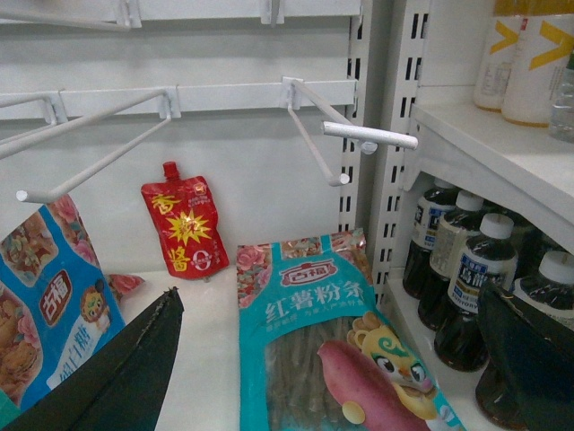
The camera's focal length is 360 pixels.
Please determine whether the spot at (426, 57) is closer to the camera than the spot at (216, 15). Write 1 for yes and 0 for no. 0
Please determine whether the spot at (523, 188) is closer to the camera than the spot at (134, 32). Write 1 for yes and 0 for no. 1
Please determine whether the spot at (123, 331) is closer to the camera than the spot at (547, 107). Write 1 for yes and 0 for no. 1
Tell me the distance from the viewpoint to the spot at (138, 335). 7.8 cm
